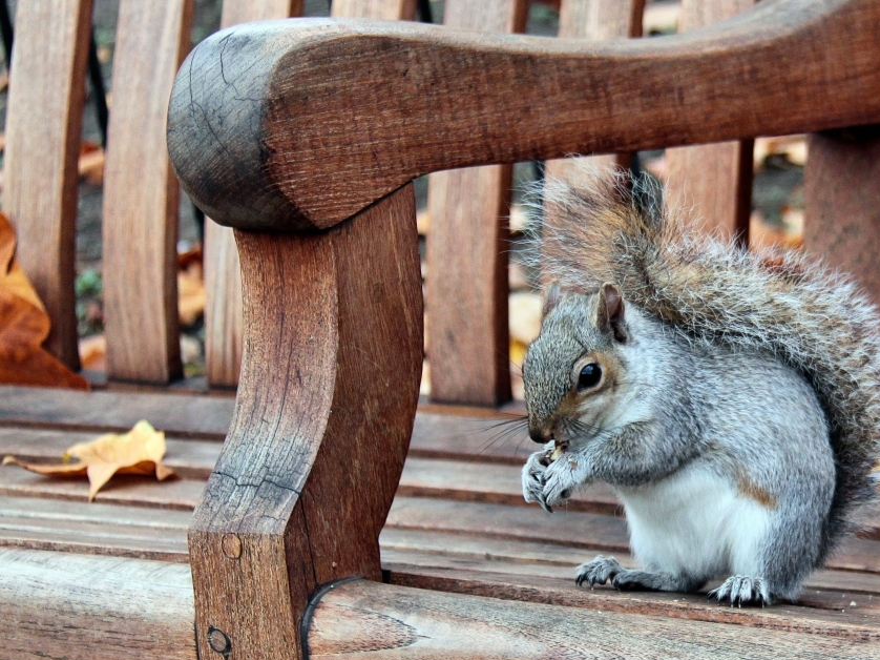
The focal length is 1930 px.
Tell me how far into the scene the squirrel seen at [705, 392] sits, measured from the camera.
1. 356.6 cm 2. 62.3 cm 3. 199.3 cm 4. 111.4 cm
4. 111.4 cm
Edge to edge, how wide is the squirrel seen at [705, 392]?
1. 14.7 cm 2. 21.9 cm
2. 21.9 cm
